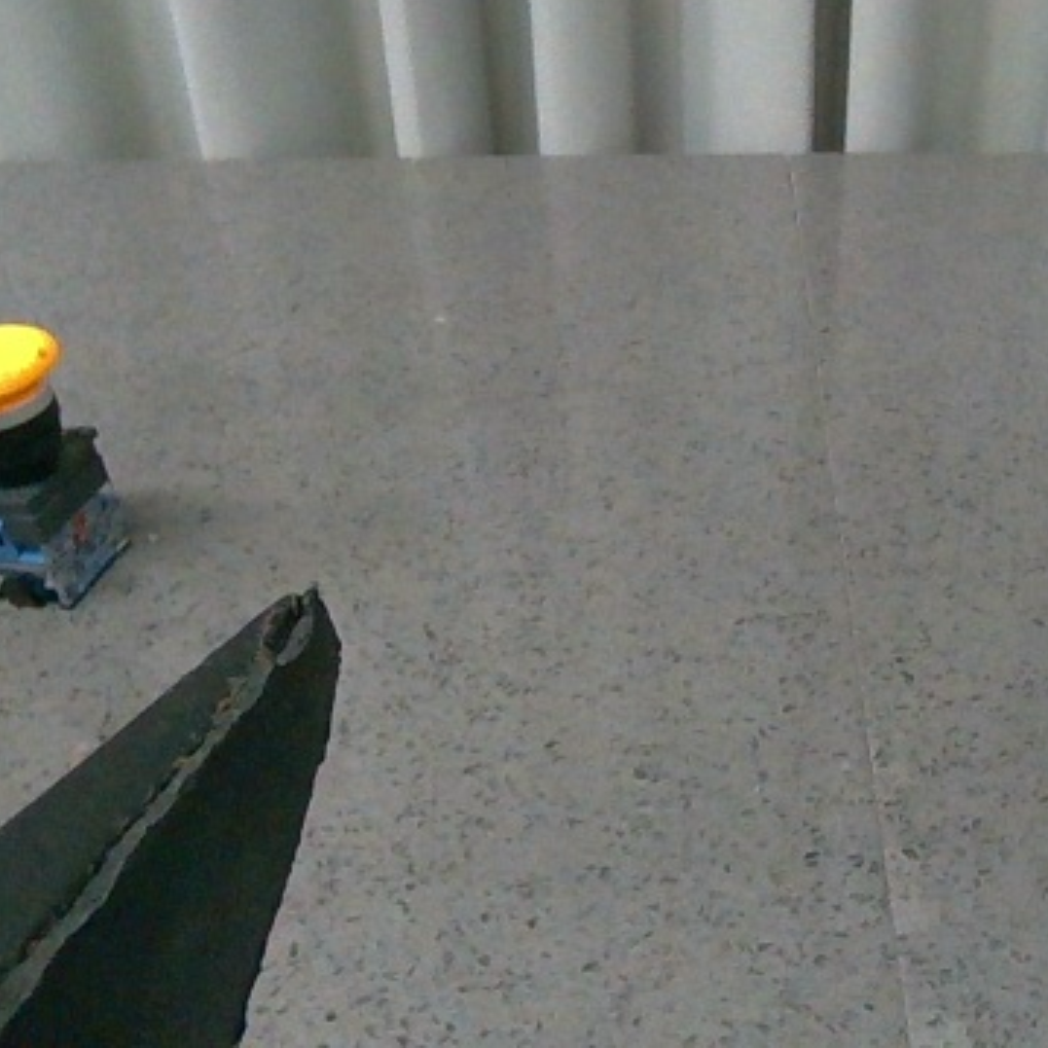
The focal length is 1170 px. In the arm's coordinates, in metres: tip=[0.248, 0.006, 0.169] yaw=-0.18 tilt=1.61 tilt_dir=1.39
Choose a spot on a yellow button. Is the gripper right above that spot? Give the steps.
Yellow button: at (4, 456)
Going straight down, the gripper lands: below the image
Offset right in the image: about -0.196 m
Offset up in the image: about 0.190 m
Image right, in the arm's axes = (cos(yaw), sin(yaw)) = (cos(-0.18), sin(-0.18)) = (0.984, -0.179)
Image up, in the arm's axes = (-sin(yaw), cos(yaw)) = (0.179, 0.984)
Move = offset right * image right + offset up * image up = -0.196 * (0.984, -0.179) + 0.190 * (0.179, 0.984) = (-0.159, 0.222) m
Goal = tip + move = (0.248, 0.006) + (-0.159, 0.222) = (0.089, 0.228) m
Distance to move = sqrt((-0.159)^2 + 0.222^2) = 0.273 m
Lined up (within 0.02 m)? 0.273 >= 0.02, so no
